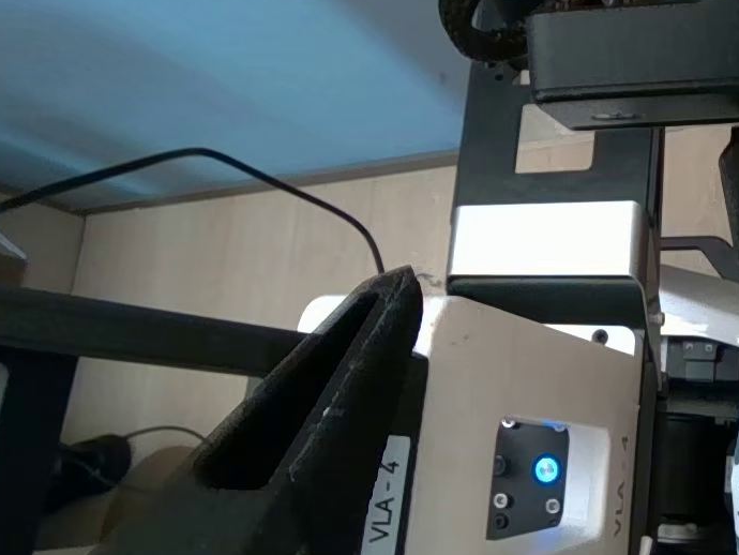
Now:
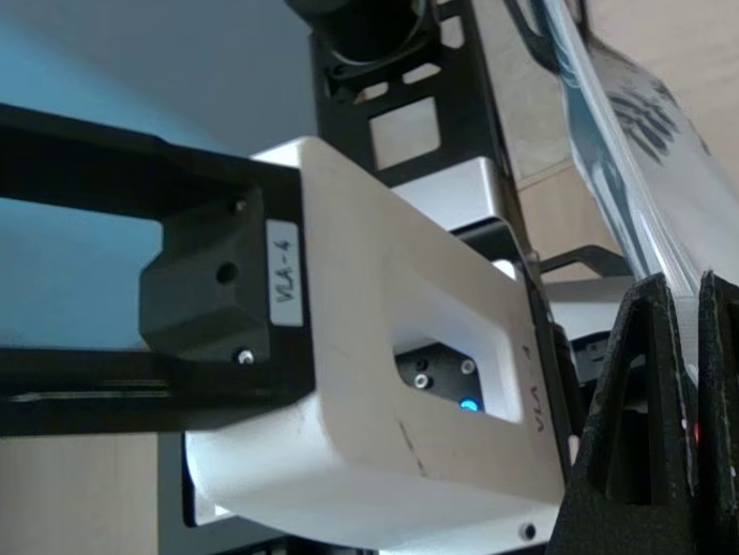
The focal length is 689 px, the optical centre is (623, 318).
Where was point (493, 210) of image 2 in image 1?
[629, 267]
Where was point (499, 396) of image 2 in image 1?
[585, 495]
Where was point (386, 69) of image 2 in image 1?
hidden
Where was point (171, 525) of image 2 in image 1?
hidden
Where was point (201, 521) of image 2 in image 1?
hidden
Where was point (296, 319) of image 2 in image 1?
out of view
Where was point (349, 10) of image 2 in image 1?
out of view
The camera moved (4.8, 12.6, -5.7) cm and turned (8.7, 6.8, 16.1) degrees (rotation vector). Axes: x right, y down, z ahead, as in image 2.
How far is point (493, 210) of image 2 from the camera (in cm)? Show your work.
Match in image 1: (629, 267)
Lens distortion: small
With the camera's turn undone = (629, 267) rotated by (-8.7, -6.8, -16.1) degrees = (548, 382)
Disparity in y = 382 - 210 = 172 px
Pixels from centre = 382 - 318 = 64 px
Depth = (focal length * move down - pixels from centre * move ahead) / disparity = (689 * 12.6 - 64 * (-5.7)) / 172 = (8681.4 - (-364.8)) / 172 = 9046.2 / 172 = 52.6 cm
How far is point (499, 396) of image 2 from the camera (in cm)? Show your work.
Match in image 1: (585, 495)
Lens distortion: small
With the camera's turn undone = (585, 495) rotated by (-8.7, -6.8, -16.1) degrees = (568, 629)
Disparity in y = 629 - 396 = 233 px
Pixels from centre = 629 - 318 = 311 px
Depth = (focal length * move down - pixels from centre * move ahead) / disparity = (689 * 12.6 - 311 * (-5.7)) / 233 = (8681.4 - (-1772.7)) / 233 = 10454.1 / 233 = 44.9 cm
